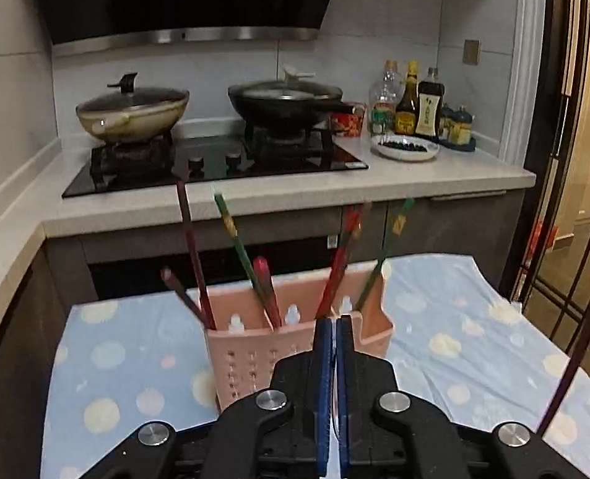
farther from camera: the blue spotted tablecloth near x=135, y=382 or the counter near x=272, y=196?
The counter.

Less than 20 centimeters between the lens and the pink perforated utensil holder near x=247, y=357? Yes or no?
No.

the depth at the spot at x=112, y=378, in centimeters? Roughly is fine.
About 41 centimeters.

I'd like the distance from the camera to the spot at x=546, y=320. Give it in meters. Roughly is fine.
About 1.09 meters.

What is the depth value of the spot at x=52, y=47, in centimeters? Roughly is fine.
About 93 centimeters.

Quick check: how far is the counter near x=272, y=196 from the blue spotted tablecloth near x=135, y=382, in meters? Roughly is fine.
About 0.48 meters.

